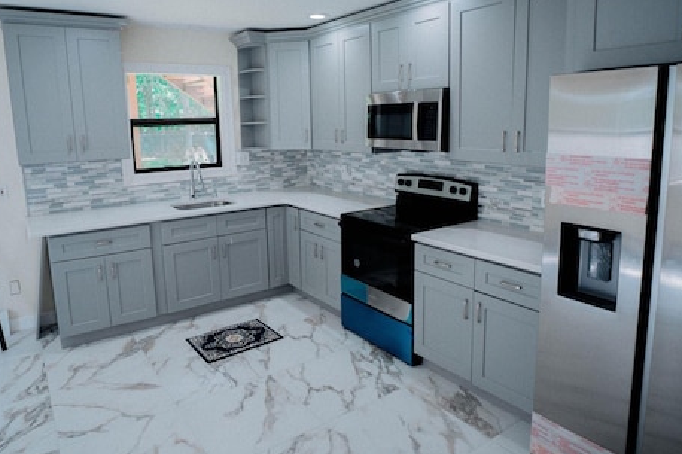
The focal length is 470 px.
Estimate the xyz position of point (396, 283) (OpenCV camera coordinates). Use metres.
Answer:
(0.36, 0.36, 3.10)

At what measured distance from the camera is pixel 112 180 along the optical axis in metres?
3.94

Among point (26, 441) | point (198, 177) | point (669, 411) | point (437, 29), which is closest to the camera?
point (669, 411)

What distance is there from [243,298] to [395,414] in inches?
75.8

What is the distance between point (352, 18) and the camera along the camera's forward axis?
140 inches

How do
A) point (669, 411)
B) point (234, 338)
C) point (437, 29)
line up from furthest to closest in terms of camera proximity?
point (234, 338) → point (437, 29) → point (669, 411)

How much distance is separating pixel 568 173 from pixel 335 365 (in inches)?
76.5

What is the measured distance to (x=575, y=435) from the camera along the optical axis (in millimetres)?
2092

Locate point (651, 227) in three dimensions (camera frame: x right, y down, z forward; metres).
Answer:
(1.12, 0.00, 1.71)

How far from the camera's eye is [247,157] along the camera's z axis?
453 cm

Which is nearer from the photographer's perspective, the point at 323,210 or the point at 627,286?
the point at 627,286

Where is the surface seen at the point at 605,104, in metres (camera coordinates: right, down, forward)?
(1.00, -0.46, 1.75)

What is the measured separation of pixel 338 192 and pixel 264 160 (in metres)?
0.83

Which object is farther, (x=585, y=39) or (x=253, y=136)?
(x=253, y=136)

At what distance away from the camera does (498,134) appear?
2.74m

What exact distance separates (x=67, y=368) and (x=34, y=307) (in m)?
0.92

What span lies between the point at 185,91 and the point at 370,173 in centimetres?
185

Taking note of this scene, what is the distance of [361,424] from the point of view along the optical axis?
2595mm

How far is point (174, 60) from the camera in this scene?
4049 mm

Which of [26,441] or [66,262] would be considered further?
[66,262]

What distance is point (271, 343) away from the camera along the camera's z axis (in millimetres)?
3467

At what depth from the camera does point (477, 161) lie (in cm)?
290

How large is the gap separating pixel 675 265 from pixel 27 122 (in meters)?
3.92
